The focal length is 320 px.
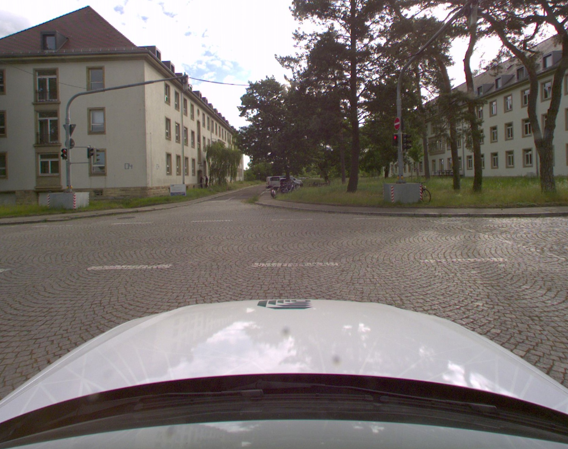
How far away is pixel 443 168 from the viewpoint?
190ft

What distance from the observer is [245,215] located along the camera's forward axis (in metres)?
13.9

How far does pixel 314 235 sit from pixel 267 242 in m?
1.52

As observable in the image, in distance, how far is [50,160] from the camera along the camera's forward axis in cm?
2654

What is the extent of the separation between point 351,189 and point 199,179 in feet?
88.9

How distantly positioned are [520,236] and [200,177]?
41086 mm

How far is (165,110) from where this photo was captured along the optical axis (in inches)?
1191

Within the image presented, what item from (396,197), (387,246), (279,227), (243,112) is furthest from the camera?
(243,112)

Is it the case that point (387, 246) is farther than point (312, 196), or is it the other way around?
point (312, 196)

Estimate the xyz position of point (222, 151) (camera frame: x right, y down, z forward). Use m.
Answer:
(-8.92, -10.19, 45.14)

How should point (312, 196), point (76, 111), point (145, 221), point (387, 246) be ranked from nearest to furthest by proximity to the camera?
point (387, 246)
point (145, 221)
point (312, 196)
point (76, 111)

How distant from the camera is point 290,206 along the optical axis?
17032mm

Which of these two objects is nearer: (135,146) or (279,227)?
(279,227)

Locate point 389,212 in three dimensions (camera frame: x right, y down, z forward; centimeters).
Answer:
(435, -52, 1355)

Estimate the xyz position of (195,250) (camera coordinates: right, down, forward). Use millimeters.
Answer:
(-1907, 534, 7072)

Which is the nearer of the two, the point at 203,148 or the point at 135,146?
the point at 135,146

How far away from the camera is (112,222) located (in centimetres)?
1266

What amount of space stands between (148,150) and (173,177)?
6488 millimetres

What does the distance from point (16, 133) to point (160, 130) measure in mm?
11408

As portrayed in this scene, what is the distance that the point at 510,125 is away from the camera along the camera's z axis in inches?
1601

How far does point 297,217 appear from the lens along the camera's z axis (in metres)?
12.5

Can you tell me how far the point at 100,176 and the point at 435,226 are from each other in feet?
86.3

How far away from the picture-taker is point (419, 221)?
10.7 meters
